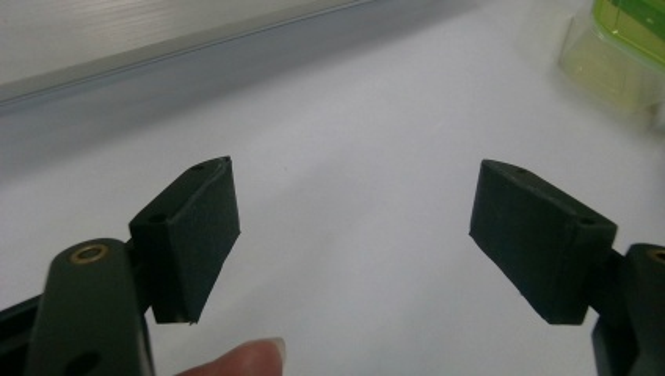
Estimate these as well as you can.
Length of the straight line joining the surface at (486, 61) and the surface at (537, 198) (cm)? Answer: About 26.2 cm.
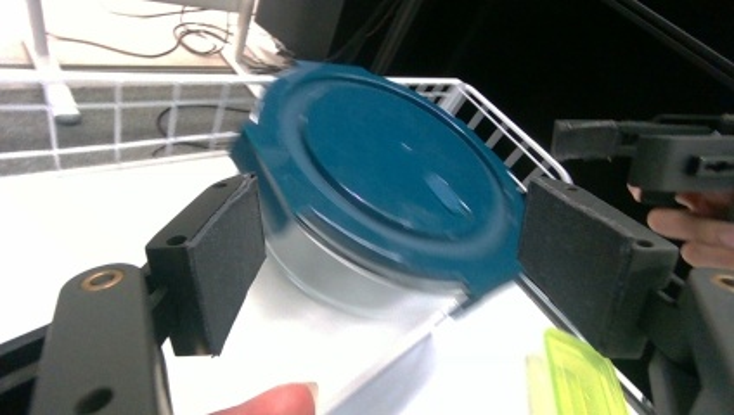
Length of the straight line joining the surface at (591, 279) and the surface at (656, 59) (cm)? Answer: About 128.2 cm.
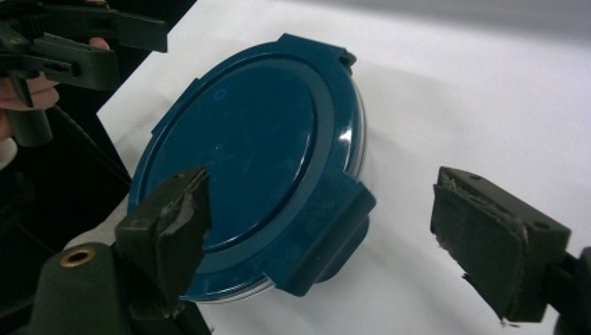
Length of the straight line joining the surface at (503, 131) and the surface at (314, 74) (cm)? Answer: About 10.6 cm.
